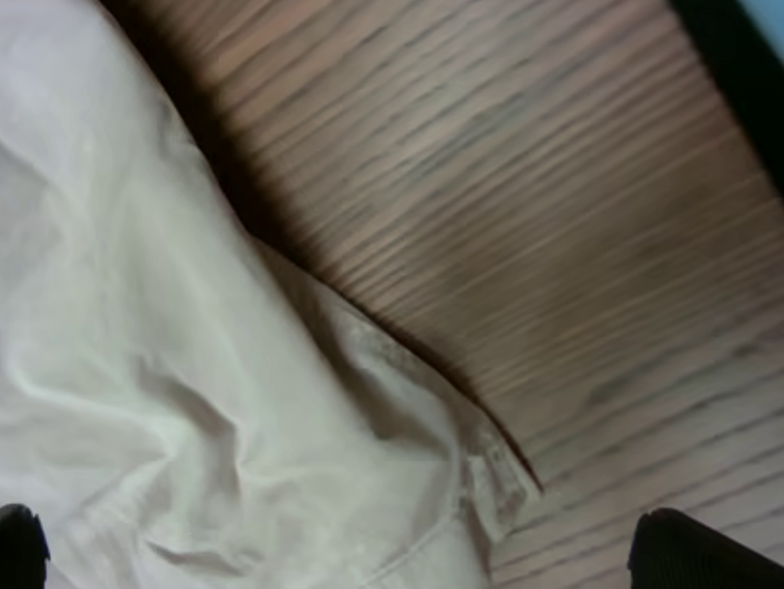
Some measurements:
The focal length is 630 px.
Question: Say whether the arm needs to shift left or right to align with the cloth at pixel (22, 334).
Answer: Left.

